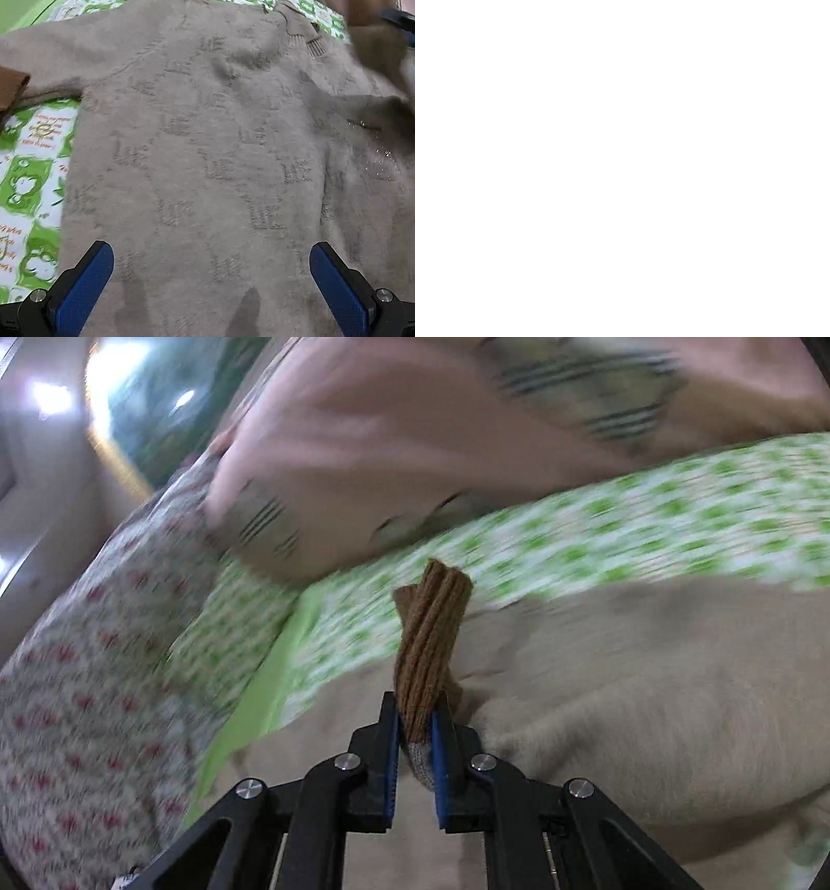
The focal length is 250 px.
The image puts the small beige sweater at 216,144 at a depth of 19.3 cm.
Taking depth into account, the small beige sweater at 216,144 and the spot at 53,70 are 17.7 cm apart.
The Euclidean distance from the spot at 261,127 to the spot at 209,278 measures 13.5 cm.
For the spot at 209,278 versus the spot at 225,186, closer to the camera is the spot at 209,278.
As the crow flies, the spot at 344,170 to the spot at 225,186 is 13.0 cm.
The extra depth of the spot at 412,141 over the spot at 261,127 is 7.4 cm.
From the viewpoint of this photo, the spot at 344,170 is 21.8 cm away.
